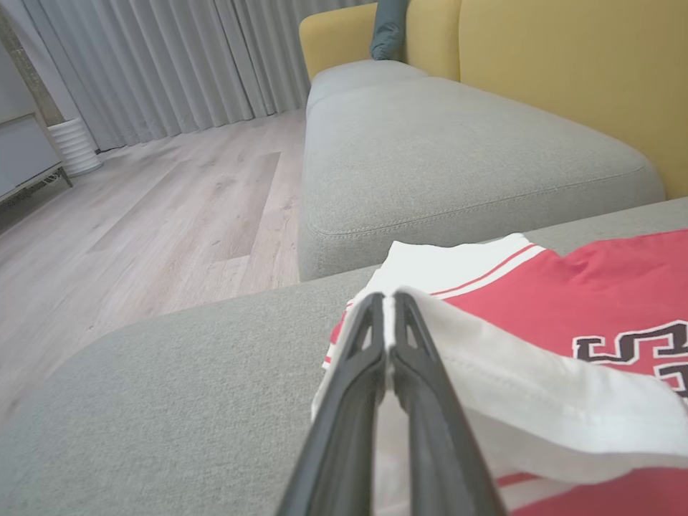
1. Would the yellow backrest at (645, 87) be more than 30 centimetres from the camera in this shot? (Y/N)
Y
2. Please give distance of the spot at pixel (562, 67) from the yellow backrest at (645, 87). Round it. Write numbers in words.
Twenty-four centimetres
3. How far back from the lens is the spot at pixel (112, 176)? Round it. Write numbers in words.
Two hundred fifty-four centimetres
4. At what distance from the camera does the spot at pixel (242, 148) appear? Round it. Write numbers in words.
Two hundred forty-eight centimetres
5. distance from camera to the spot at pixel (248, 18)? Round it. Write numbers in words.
Three hundred two centimetres
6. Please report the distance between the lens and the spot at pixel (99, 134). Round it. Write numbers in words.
Three hundred forty-one centimetres
